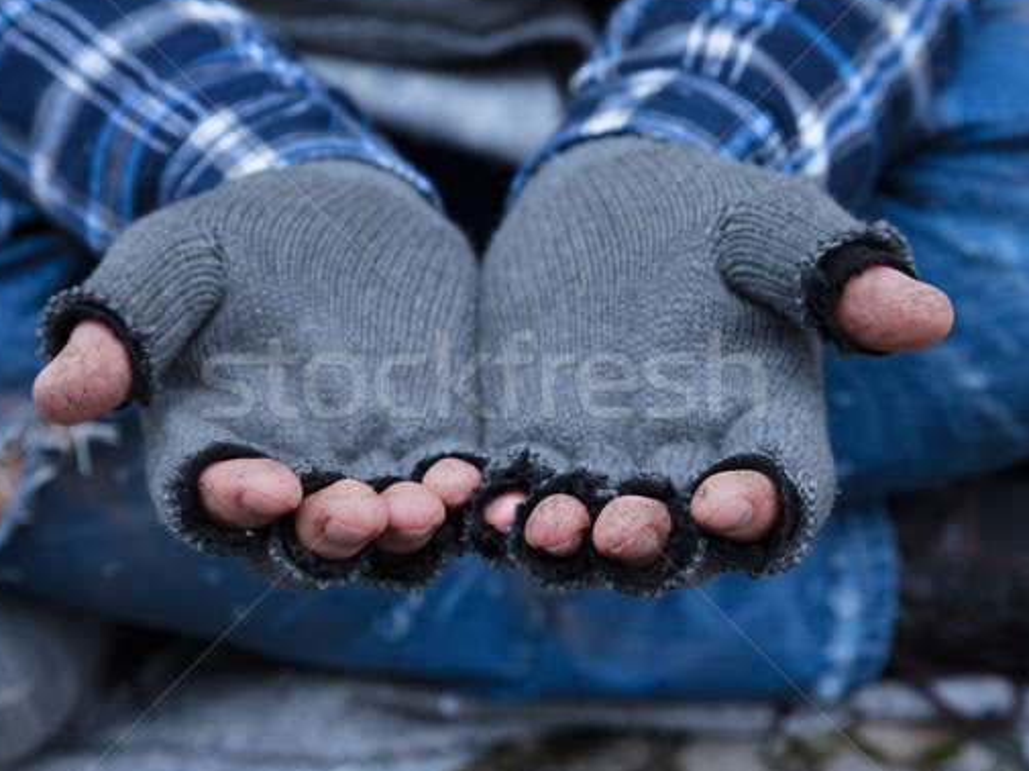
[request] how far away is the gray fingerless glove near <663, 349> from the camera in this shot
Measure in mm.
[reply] It's 476 millimetres away.
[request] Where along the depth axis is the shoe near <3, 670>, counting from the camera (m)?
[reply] Around 0.661 metres.
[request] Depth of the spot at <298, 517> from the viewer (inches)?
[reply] The depth is 17.2 inches.
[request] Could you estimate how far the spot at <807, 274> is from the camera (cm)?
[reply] It's 44.0 centimetres away.
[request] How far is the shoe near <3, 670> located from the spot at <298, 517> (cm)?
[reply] That's roughly 27.9 centimetres.
